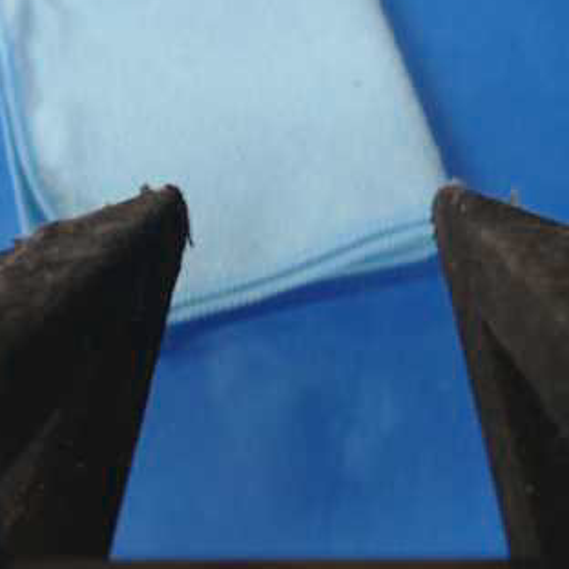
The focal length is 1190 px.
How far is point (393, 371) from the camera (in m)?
0.379
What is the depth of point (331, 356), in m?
0.383
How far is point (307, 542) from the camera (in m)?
0.348
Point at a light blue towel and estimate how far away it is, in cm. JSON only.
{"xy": [236, 77], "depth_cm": 43.1}
